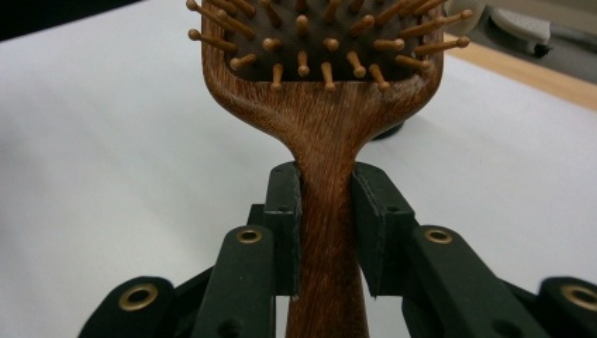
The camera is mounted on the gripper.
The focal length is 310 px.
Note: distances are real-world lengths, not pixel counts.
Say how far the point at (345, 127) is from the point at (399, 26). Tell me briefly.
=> Best guess: 3.2 centimeters.
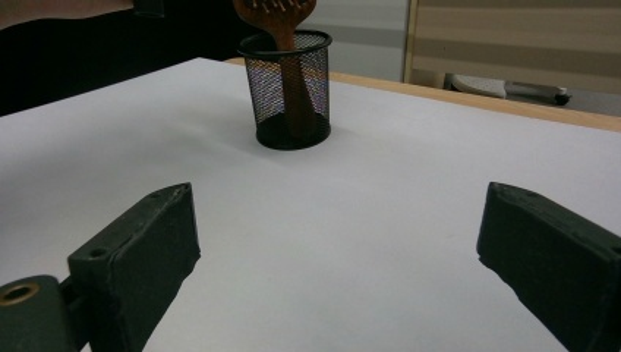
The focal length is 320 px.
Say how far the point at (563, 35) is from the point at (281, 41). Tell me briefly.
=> Best guess: 122.9 centimeters.
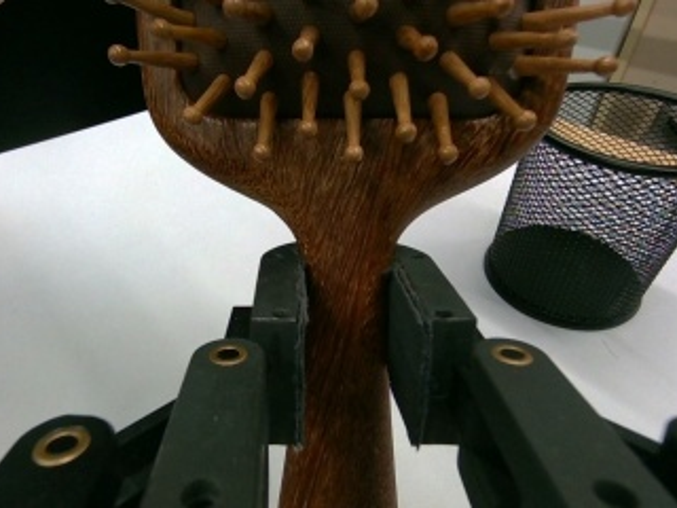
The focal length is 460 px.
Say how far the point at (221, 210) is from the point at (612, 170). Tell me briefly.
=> Best guess: 23.7 centimeters.
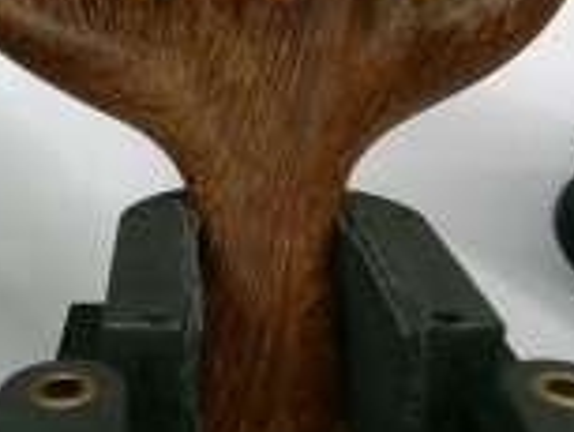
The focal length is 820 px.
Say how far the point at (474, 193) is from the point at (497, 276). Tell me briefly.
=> Best guess: 3.9 centimeters.
